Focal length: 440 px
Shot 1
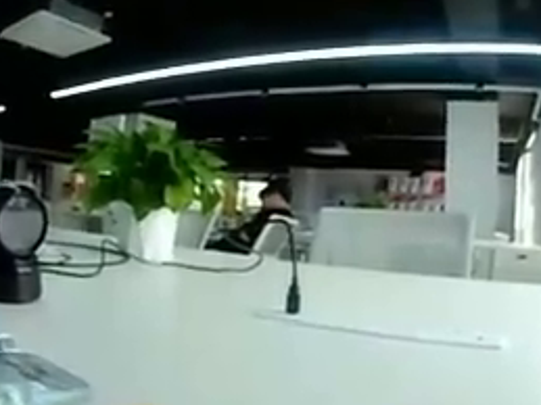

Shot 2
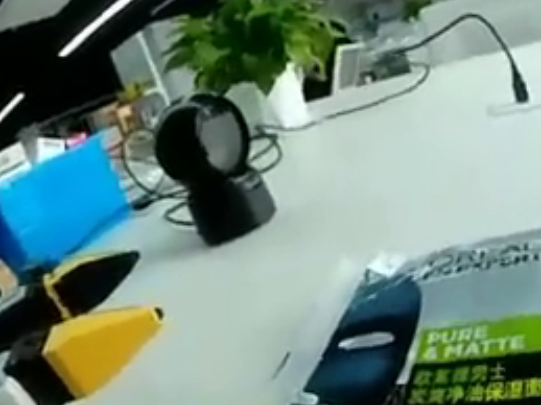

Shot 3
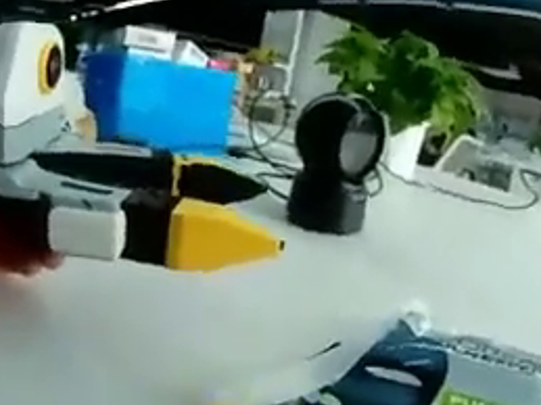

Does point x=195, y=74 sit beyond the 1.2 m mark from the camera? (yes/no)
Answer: No.
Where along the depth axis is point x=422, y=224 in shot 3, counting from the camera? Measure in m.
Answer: 0.53 m.
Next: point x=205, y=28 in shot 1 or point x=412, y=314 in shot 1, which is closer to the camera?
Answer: Point x=412, y=314 in shot 1.
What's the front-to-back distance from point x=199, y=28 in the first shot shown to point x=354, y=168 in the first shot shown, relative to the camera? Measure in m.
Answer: 1.44 m.
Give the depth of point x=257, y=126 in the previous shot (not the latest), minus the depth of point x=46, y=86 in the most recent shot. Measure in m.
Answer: 0.75 m.
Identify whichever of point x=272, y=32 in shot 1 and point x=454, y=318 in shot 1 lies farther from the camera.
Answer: Point x=272, y=32 in shot 1.
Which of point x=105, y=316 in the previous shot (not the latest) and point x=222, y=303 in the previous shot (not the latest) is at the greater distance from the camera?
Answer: Point x=222, y=303 in the previous shot (not the latest).
